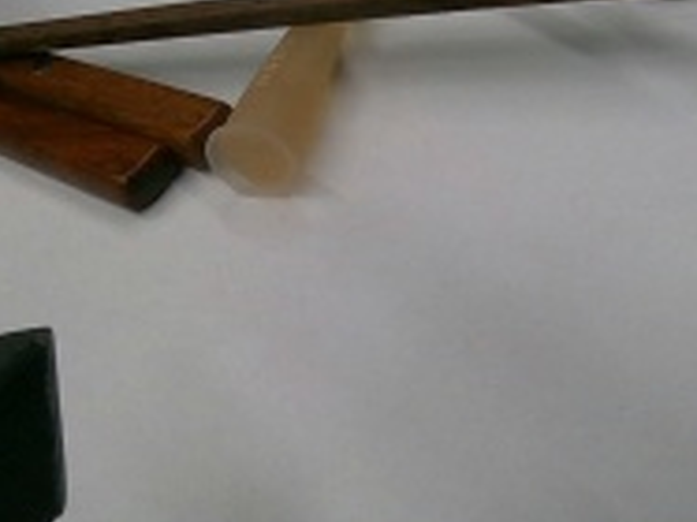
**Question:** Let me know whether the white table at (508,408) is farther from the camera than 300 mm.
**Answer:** no

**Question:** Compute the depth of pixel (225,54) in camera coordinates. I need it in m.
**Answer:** 0.22 m

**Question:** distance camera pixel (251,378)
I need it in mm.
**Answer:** 151 mm

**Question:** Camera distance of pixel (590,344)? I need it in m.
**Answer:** 0.14 m

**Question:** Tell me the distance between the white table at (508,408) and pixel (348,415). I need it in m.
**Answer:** 0.03 m

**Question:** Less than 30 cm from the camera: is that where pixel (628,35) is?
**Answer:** yes

